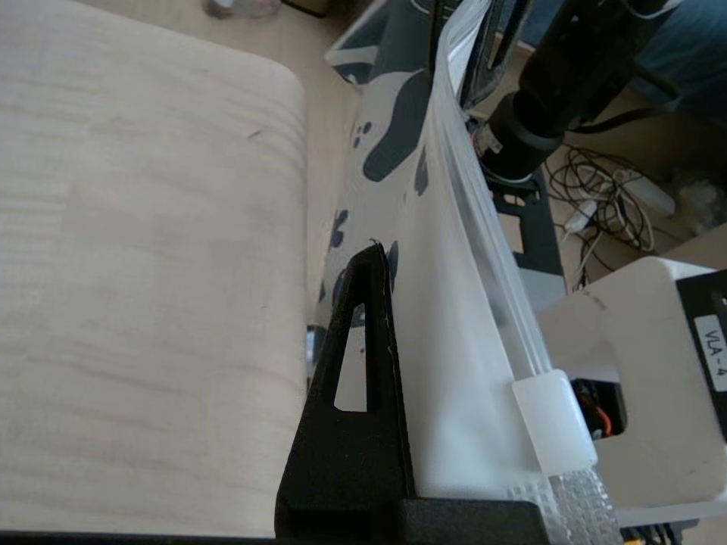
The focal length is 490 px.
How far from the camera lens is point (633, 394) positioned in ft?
0.97

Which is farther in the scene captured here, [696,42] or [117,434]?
[696,42]

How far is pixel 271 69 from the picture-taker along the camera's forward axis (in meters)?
0.33

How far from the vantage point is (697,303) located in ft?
0.90

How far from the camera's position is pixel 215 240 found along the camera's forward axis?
0.847ft

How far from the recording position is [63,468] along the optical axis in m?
0.19

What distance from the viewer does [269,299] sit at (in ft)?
0.84

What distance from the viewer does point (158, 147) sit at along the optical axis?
26.8cm

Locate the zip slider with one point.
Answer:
(554,421)

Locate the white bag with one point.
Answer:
(457, 362)

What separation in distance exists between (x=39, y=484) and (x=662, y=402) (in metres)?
0.31

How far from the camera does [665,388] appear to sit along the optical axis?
0.28 m

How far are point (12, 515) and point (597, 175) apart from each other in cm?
183.5

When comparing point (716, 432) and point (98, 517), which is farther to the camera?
point (716, 432)

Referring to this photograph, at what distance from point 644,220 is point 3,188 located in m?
1.86

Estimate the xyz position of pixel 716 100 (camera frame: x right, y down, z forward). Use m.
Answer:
(1.037, -0.508, 1.489)

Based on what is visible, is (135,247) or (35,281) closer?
(35,281)

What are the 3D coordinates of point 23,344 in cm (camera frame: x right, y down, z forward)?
(-14.5, 3.1, 20.0)

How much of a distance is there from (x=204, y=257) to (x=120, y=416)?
0.09 m
